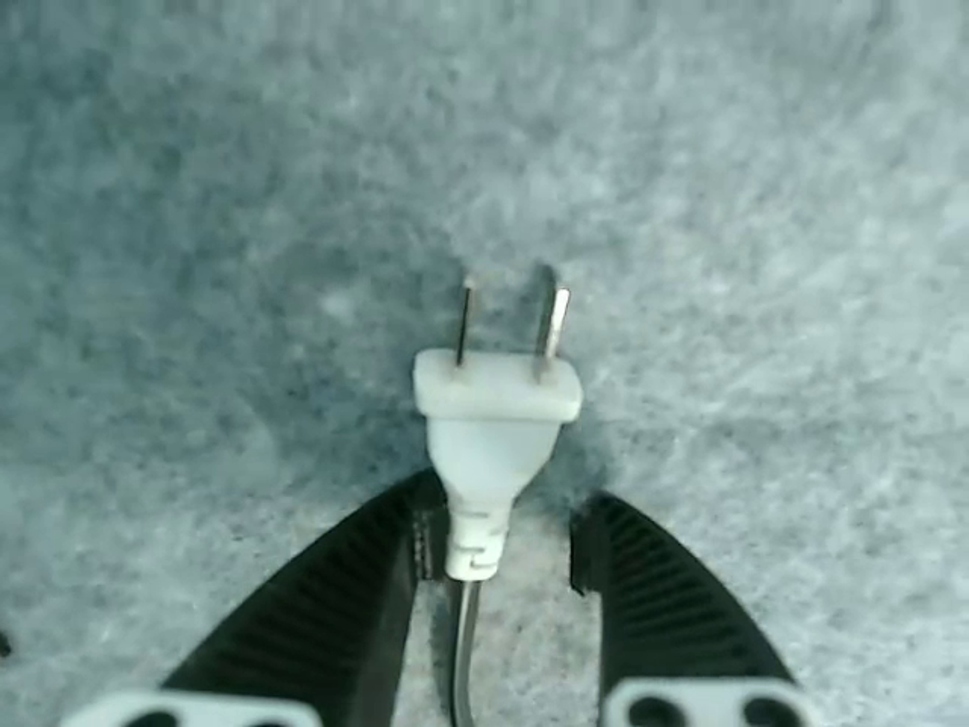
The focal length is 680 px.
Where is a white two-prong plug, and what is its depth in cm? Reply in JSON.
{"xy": [495, 409], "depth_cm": 11.5}
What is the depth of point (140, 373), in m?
0.119
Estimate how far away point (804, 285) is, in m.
0.112
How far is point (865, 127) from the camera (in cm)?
10.2
